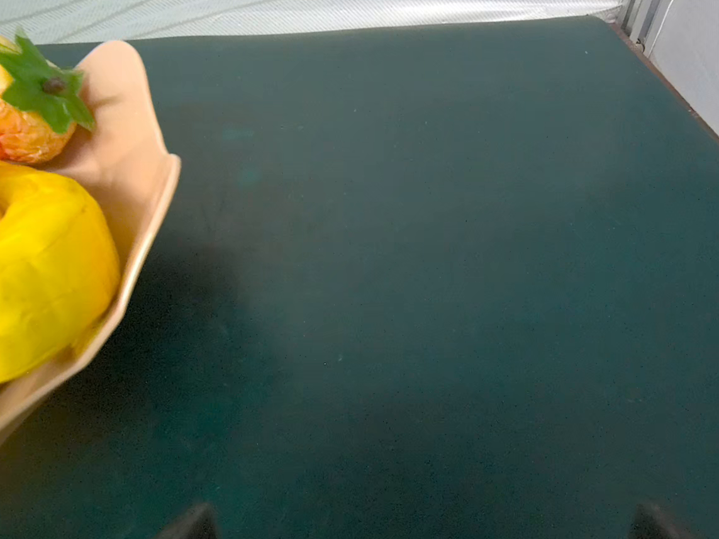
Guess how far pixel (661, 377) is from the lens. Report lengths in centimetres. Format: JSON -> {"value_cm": 16.1}
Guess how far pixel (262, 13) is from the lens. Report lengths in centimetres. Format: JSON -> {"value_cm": 37.6}
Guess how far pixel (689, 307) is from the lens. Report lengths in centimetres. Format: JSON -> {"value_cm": 17.9}
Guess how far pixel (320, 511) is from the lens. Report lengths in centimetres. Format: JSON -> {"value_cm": 14.7}
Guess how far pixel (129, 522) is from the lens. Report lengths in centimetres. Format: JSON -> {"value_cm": 15.3}
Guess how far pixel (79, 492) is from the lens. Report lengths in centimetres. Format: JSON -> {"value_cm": 16.1}
